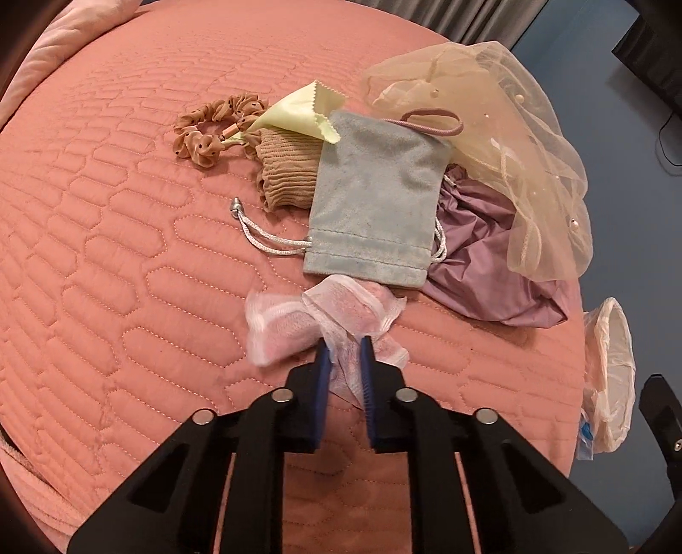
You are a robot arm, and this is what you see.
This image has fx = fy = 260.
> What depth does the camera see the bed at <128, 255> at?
0.113 metres
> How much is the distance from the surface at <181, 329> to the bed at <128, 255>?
0.059 metres
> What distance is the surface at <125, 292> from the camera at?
0.106 metres
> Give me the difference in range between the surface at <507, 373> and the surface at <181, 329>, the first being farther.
0.041 metres
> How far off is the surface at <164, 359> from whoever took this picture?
0.102 metres
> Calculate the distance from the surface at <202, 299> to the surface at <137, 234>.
0.064 metres
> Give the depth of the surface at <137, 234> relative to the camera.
0.119 metres
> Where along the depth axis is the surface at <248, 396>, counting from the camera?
0.108 metres
